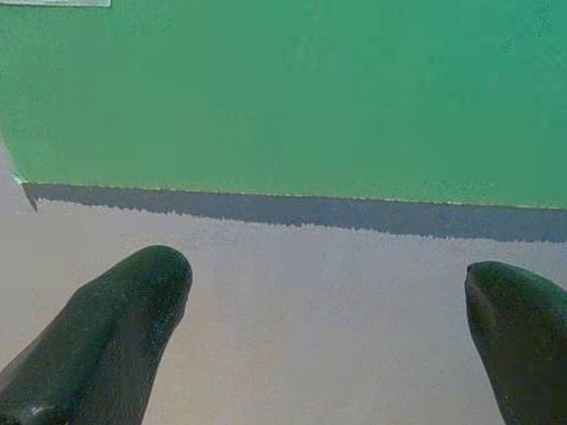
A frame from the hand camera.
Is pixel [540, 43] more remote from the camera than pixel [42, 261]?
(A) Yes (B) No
B
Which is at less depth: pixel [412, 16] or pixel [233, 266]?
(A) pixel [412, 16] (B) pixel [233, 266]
A
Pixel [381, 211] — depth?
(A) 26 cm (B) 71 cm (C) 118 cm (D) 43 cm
A
